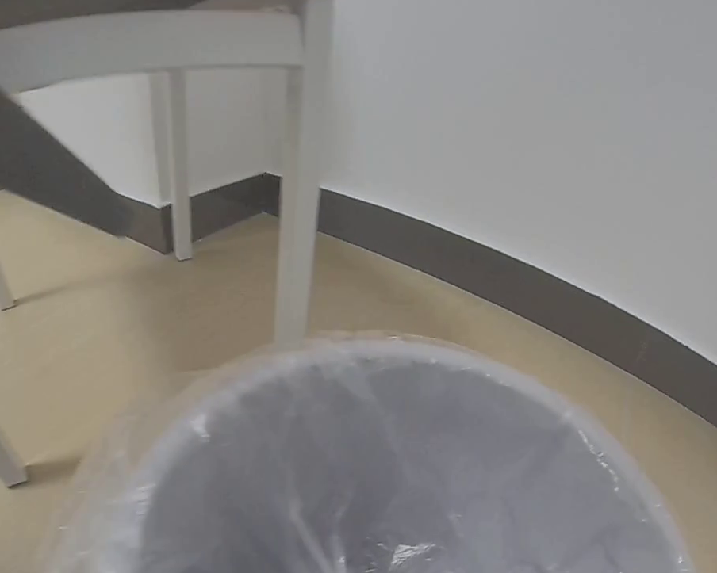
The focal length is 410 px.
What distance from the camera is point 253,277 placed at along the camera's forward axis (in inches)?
27.52

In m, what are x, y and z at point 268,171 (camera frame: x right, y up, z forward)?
(-0.189, 0.258, 0.904)

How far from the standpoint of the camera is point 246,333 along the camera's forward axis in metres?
0.569

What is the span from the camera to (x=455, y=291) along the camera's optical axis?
0.779 meters

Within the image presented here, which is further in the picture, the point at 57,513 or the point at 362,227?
the point at 362,227

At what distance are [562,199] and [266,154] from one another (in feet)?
1.903

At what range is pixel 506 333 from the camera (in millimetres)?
693

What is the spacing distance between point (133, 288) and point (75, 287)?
11.0cm

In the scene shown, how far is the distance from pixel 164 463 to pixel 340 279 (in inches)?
24.30

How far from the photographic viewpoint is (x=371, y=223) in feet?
2.726

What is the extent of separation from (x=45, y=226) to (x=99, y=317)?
17.88 inches

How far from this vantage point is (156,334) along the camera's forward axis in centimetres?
53.3

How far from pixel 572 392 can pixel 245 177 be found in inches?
28.64

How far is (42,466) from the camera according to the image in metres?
0.316

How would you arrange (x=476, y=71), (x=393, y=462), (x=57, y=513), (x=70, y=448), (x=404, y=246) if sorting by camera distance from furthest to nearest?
(x=404, y=246) > (x=476, y=71) > (x=70, y=448) > (x=57, y=513) > (x=393, y=462)

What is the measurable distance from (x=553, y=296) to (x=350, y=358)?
0.611 m

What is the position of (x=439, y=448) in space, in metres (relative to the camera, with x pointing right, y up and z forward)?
(0.050, -0.091, 0.227)

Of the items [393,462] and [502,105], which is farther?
[502,105]

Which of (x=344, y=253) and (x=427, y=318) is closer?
(x=427, y=318)

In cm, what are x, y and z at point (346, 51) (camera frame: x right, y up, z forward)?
(-0.4, 42.0, 71.7)

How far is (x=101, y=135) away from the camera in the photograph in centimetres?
69.3

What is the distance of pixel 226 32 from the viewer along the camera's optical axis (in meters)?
0.263

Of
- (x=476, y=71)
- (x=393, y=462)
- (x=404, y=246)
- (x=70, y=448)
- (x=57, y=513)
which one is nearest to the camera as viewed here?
(x=393, y=462)
